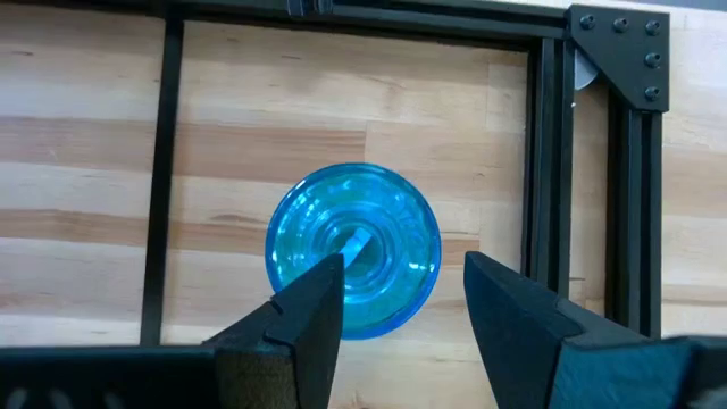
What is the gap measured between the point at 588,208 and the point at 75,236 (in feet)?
1.02

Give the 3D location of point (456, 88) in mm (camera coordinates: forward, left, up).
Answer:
(233, -54, 74)

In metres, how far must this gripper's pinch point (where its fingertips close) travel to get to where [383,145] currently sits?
0.13

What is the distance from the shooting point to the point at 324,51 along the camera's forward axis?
0.754 feet

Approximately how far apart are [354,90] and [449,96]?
2.35 inches

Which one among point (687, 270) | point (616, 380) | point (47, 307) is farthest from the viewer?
point (687, 270)

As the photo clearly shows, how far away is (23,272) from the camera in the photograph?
210mm

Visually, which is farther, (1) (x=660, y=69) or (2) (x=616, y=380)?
(1) (x=660, y=69)

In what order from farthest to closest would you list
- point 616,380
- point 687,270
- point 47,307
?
point 687,270 > point 47,307 > point 616,380

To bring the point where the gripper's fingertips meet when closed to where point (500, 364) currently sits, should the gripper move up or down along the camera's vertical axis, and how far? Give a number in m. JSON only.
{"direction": "down", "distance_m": 0.017}

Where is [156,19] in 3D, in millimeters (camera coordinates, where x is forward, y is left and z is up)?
(225, 133, 114)

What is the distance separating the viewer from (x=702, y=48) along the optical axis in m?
0.24

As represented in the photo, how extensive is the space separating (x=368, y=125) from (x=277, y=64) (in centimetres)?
6.8

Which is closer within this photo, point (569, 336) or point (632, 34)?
point (569, 336)

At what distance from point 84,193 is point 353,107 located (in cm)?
16.8

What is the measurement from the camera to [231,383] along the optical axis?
0.04m

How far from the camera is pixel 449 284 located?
0.22 meters

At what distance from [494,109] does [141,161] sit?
0.721 feet

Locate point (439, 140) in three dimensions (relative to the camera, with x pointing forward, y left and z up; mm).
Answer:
(231, -43, 40)

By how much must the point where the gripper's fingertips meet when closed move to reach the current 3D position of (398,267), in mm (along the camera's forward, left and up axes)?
(28, 0, -5)

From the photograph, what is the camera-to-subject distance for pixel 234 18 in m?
0.23

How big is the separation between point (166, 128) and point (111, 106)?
3.6cm

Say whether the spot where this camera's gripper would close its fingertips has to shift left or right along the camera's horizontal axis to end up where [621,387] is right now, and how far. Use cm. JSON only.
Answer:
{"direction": "right", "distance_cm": 2.3}

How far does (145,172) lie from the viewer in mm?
219

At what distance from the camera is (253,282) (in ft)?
0.71

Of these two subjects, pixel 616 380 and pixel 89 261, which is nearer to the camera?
pixel 616 380

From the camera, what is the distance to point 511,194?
0.23m
